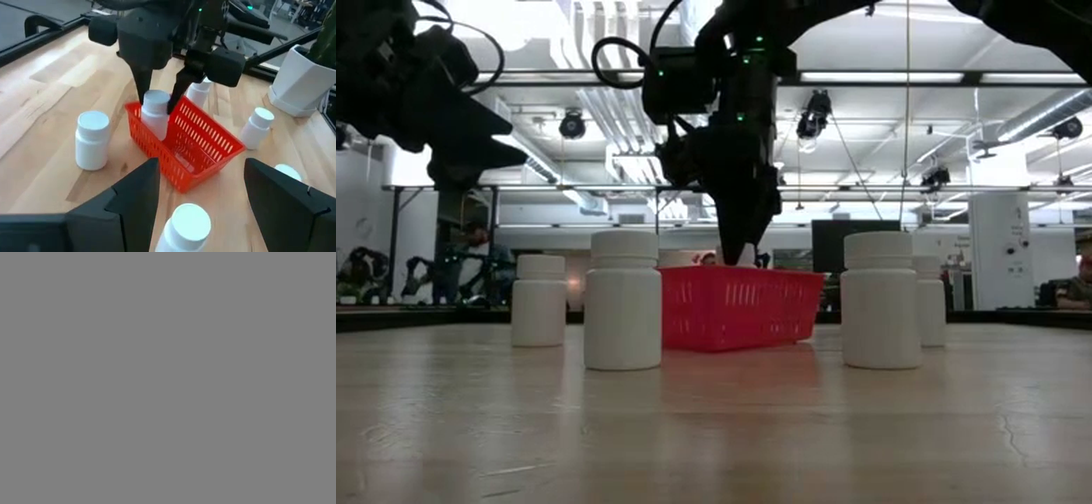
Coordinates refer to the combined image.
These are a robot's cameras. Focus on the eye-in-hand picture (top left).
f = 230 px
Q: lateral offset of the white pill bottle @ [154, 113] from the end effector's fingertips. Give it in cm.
Left 4.9cm
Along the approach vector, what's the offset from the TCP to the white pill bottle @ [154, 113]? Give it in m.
0.196m
